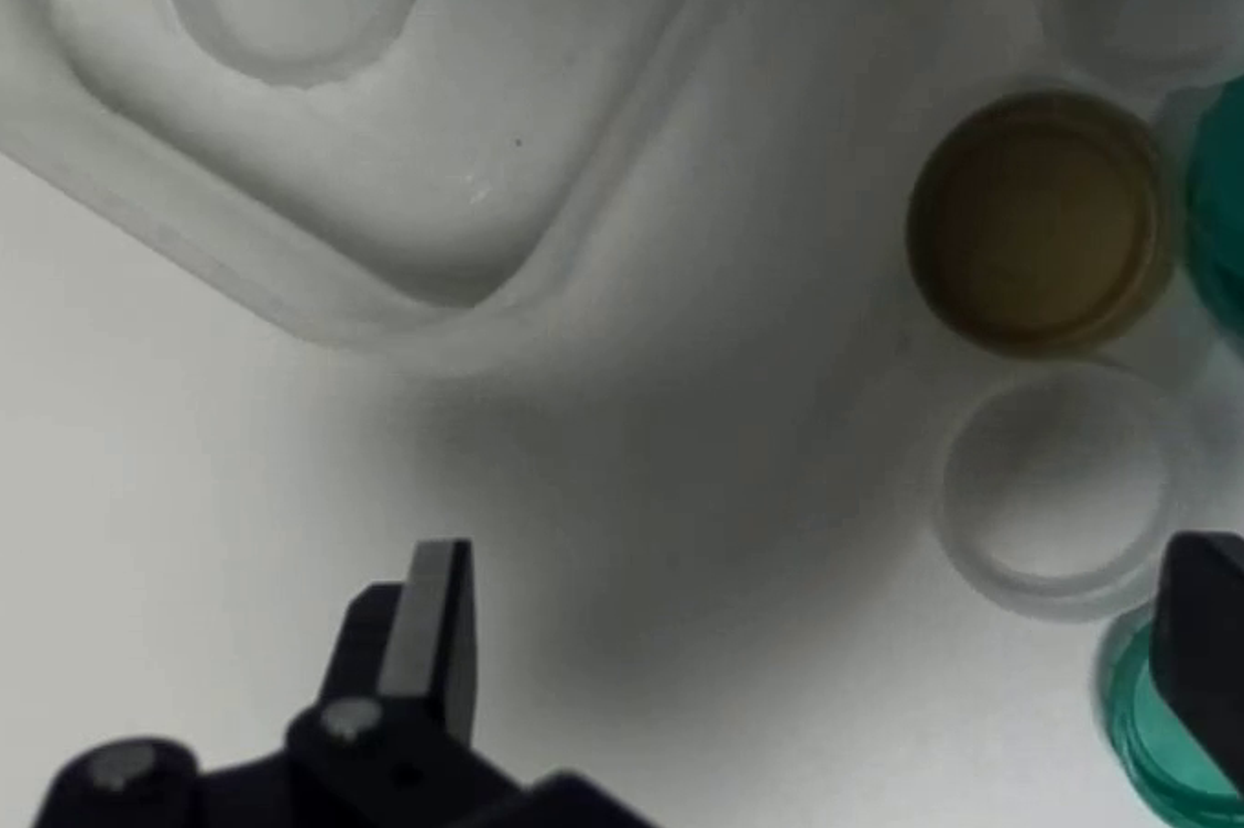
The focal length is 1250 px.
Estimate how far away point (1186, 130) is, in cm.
18.9
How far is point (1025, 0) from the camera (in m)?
0.194
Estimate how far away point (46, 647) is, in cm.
23.6
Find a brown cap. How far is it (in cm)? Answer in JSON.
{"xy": [1041, 222], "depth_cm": 19.3}
